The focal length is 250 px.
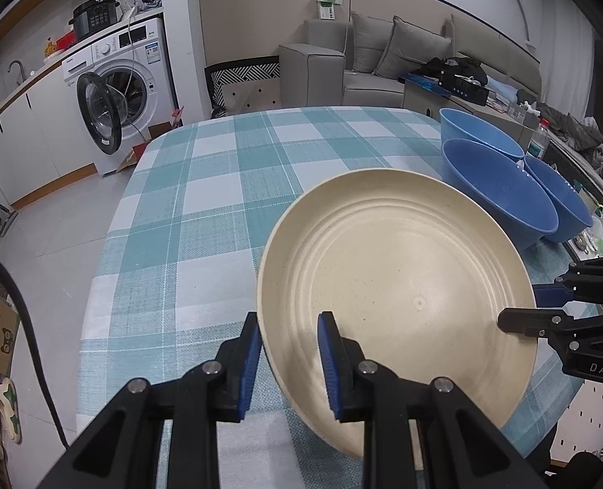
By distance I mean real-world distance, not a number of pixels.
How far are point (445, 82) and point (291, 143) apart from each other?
80.4 centimetres

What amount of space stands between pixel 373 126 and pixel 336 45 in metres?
1.418

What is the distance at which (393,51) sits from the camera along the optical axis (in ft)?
3.714

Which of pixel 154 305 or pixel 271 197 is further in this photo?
pixel 271 197

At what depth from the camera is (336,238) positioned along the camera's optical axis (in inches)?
6.80

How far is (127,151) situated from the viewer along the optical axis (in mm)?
1139

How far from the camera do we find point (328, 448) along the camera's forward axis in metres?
0.130

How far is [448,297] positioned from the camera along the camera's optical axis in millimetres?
156

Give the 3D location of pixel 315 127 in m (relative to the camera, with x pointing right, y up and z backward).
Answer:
(0.028, 0.225, -0.450)

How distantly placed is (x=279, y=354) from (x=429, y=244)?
5.50 inches

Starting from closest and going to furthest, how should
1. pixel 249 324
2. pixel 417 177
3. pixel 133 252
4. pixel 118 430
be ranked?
pixel 118 430
pixel 249 324
pixel 417 177
pixel 133 252

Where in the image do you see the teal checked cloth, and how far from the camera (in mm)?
[219, 194], 305 mm

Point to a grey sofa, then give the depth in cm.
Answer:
(376,63), 130.1 cm

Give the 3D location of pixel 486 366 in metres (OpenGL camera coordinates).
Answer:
(0.126, -0.080, -0.121)

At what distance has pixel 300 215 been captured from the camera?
165 millimetres

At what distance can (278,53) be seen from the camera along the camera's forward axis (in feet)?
4.644

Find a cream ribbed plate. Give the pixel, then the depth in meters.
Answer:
(396,285), 0.158 meters

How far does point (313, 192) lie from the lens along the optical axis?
173mm

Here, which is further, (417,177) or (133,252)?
(133,252)

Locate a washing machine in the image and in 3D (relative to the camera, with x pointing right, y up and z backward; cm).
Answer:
(120,84), at (-92.0, 85.2, -85.5)

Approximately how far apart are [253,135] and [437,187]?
34.2cm
